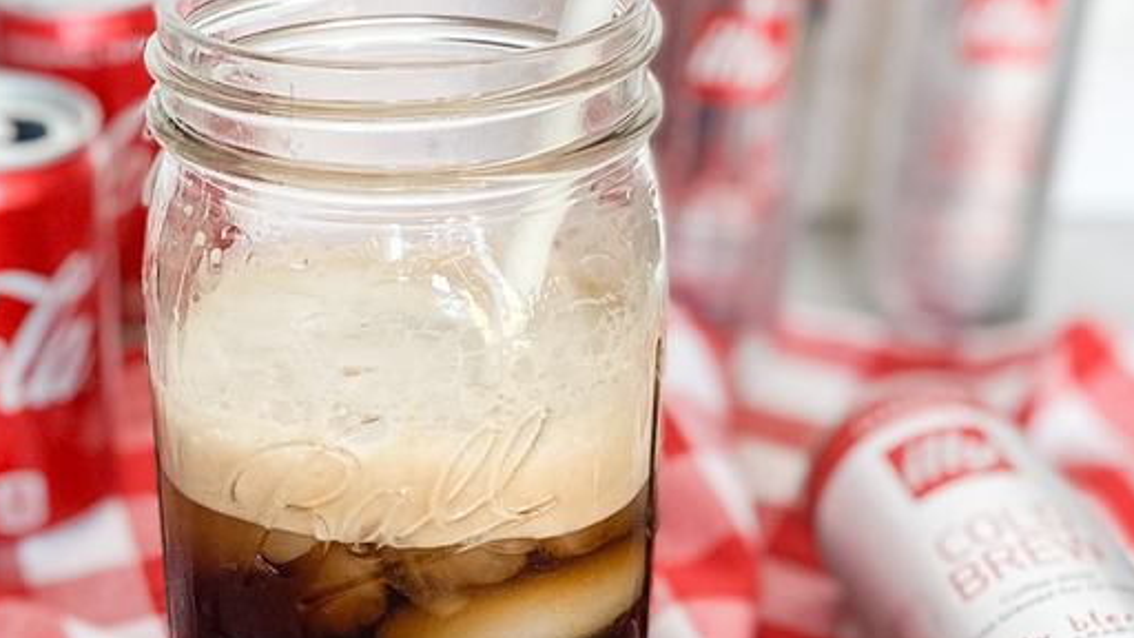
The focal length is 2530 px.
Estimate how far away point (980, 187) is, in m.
0.661
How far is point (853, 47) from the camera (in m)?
0.725
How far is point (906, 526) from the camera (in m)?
0.502
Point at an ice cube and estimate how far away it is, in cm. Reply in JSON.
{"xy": [510, 623], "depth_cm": 43.4}
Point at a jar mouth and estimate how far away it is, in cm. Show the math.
Position in the image: (388, 21)
Edges: (158, 21), (650, 16)
Apparent size = sqrt((650 - 158)^2 + (21 - 16)^2) = 492 px
Actual size: about 9.0 cm
Depth = focal length * actual size / apparent size = 2530 * 9.0 / 492 = 46.3 cm
